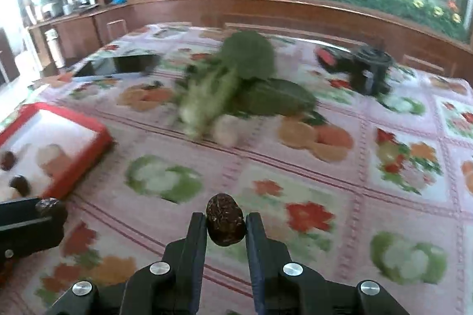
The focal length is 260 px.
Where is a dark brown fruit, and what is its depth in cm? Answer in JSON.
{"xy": [225, 225], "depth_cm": 11.5}
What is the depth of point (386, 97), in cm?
32.2
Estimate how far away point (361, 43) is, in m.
0.931
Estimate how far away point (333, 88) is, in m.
0.343
